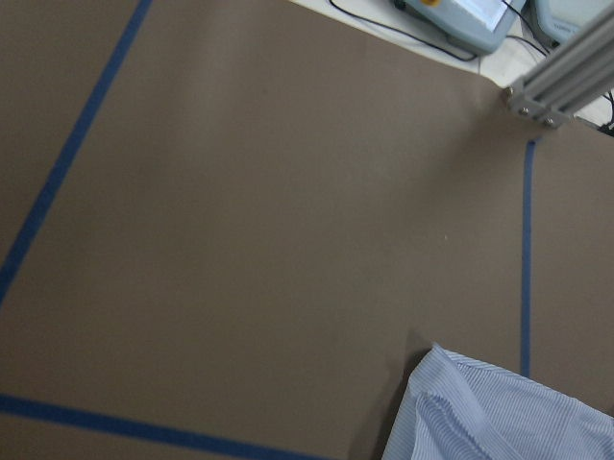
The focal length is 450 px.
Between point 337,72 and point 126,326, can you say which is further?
point 337,72

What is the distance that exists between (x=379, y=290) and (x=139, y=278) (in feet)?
0.59

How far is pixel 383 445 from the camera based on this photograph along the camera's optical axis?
1.038 ft

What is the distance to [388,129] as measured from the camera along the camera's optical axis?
1.377ft

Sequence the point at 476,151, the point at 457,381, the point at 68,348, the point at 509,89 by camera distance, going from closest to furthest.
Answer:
the point at 68,348 → the point at 457,381 → the point at 476,151 → the point at 509,89

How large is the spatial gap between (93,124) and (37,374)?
0.581 feet

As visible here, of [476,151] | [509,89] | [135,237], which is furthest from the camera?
[509,89]

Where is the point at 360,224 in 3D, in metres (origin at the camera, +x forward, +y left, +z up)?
(0.375, -0.045, 0.005)

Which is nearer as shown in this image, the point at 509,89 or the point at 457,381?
the point at 457,381

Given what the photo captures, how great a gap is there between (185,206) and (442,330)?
0.740 feet

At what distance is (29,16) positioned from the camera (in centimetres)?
34.4

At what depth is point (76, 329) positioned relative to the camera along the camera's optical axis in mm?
283

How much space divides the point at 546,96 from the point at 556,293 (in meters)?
0.20

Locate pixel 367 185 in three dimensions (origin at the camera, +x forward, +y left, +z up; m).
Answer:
(0.390, -0.053, 0.039)

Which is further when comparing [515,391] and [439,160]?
[439,160]

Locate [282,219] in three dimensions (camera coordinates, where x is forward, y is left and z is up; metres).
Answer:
(0.354, 0.020, 0.008)

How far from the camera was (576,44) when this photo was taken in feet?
1.33

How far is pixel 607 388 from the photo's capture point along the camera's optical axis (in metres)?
0.40

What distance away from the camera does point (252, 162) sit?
36.3cm

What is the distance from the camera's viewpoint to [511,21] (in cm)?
65.5

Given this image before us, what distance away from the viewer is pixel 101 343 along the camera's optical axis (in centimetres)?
28.5

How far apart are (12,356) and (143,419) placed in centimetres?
8.7

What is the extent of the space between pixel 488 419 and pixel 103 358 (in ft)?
0.94
